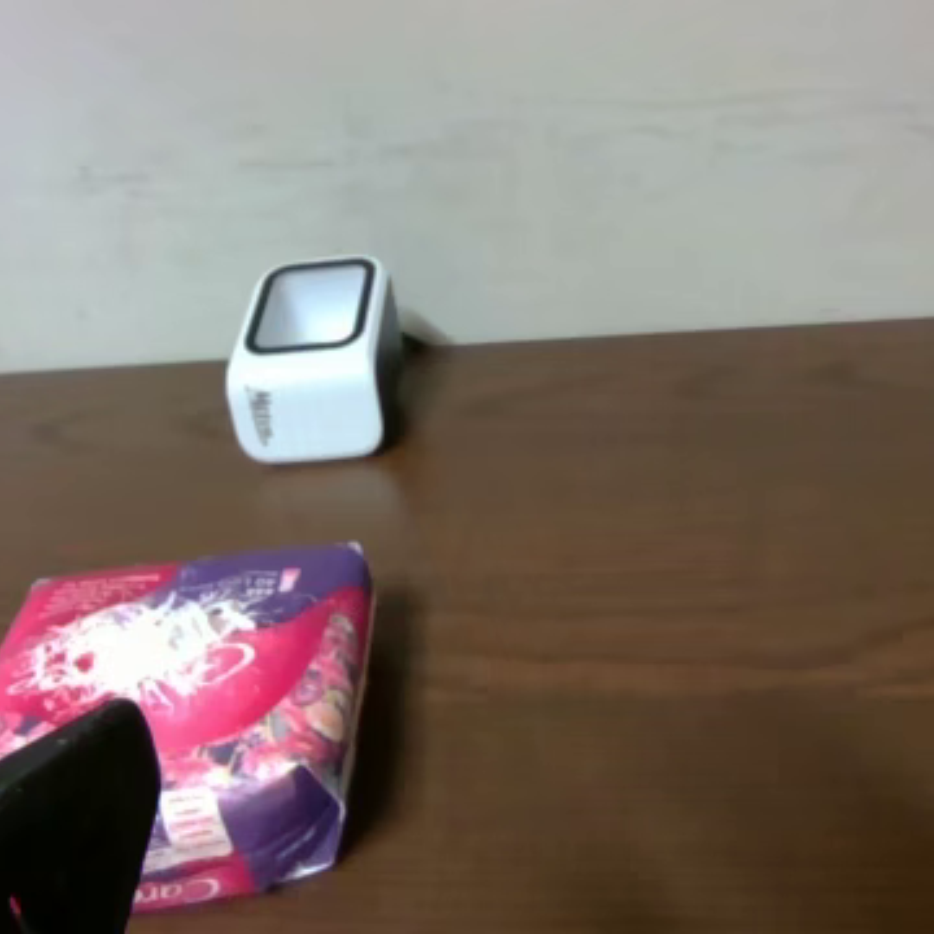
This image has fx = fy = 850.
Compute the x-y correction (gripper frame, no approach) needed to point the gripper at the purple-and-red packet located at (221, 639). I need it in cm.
left: 11.3 cm / down: 9.6 cm
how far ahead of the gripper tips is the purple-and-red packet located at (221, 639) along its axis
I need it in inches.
6.0 in
